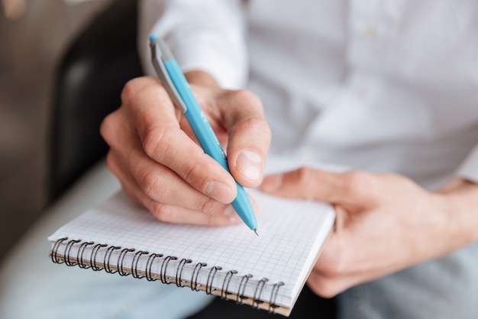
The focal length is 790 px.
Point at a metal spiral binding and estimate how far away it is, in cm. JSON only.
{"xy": [163, 269], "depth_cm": 41.6}
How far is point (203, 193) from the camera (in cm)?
43.6
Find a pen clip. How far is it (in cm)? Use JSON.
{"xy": [163, 72], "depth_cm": 47.7}
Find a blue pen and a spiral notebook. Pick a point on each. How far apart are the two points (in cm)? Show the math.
Blue pen: pixel (195, 119), depth: about 45.8 cm
Spiral notebook: pixel (204, 249), depth: about 42.9 cm
Difference across the image: about 7.3 cm
Depth difference = 45.8 - 42.9 = 2.9 cm
Straight-line distance = sqrt(difference across the image^2 + depth difference^2) = sqrt(7.3^2 + 2.9^2) = 7.9 cm
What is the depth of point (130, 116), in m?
0.480
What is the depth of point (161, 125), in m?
0.446
